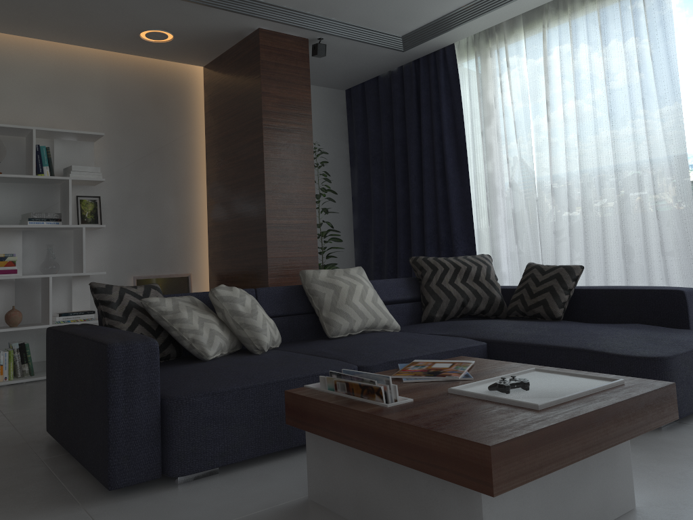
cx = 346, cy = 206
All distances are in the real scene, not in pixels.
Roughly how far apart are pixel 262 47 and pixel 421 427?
12.3ft

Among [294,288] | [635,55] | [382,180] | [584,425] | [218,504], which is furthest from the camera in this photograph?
[382,180]

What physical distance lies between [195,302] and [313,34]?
270cm

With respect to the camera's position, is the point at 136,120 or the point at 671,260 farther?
the point at 136,120

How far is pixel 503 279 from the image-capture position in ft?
15.8

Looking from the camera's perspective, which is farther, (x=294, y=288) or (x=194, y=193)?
(x=194, y=193)

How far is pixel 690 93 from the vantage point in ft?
12.5

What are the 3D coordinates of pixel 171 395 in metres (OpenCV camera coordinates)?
(-0.60, 0.65, 2.07)

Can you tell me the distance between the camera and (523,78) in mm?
4677

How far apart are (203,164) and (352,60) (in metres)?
1.65

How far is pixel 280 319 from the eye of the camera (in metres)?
3.30

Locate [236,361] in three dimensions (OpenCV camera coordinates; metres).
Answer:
(-0.47, 0.66, 2.56)

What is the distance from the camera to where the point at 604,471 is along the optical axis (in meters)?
1.60

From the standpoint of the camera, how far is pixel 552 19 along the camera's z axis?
4.49 m

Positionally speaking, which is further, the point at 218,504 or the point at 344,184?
the point at 344,184

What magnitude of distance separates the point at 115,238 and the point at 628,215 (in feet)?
12.8

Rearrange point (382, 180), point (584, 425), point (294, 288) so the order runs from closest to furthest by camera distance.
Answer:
point (584, 425), point (294, 288), point (382, 180)

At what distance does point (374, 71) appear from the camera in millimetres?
5789

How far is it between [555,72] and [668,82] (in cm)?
85

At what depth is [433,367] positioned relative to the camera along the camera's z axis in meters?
2.03

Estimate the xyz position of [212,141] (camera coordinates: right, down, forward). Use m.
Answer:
(-1.17, -0.57, 5.23)

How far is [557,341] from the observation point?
2791 millimetres

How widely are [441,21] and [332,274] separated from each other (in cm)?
232
